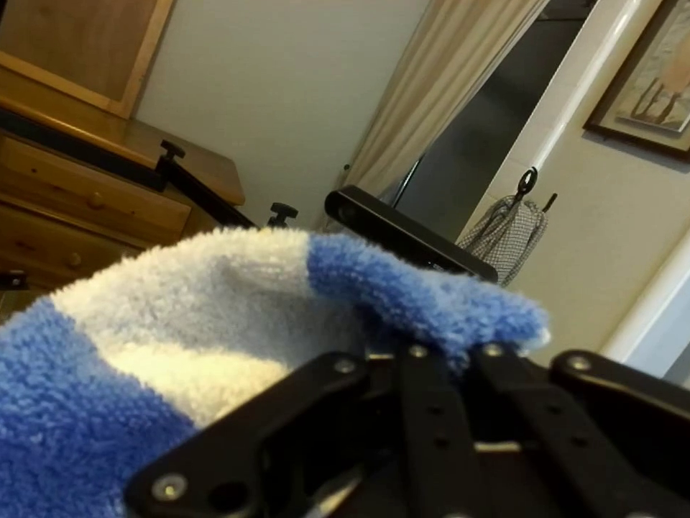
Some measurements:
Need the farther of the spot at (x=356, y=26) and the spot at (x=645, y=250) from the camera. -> the spot at (x=356, y=26)
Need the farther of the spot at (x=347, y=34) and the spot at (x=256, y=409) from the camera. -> the spot at (x=347, y=34)
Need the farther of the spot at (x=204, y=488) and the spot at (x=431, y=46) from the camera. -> the spot at (x=431, y=46)
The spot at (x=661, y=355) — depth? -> approx. 989 mm
